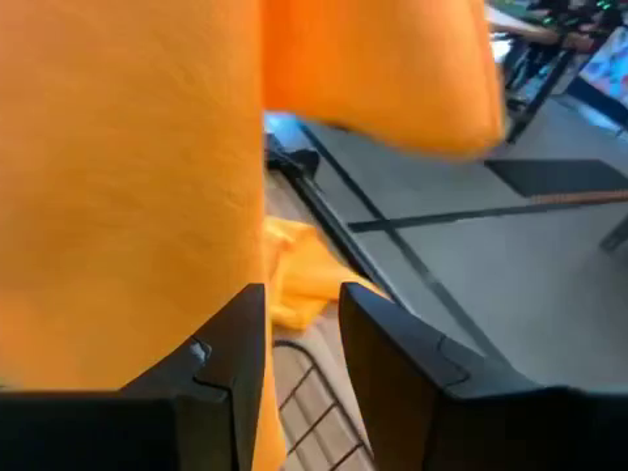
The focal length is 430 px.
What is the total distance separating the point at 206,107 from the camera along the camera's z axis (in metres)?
0.128

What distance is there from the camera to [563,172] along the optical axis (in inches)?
128.35

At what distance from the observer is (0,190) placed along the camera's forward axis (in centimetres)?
13.3

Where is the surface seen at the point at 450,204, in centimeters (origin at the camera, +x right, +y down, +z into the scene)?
(74.5, -17.1, 243.8)

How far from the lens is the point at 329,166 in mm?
2371

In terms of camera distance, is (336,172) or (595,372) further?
(336,172)

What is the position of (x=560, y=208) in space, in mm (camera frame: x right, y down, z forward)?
(1529, -169, 2813)

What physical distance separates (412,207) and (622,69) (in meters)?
2.978

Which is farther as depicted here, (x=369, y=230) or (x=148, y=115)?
(x=369, y=230)

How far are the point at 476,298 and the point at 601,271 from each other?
0.943 m

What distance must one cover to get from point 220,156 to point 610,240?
3035mm

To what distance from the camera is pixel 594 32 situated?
3.085m

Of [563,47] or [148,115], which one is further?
[563,47]

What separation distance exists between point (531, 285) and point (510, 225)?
0.470 m

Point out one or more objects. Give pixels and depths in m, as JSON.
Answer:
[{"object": "hanging towel", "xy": [64, 170], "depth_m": 0.133}]

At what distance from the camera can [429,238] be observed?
7.052 feet

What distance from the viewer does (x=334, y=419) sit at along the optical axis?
1.318ft

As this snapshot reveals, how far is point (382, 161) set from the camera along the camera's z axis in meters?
2.596
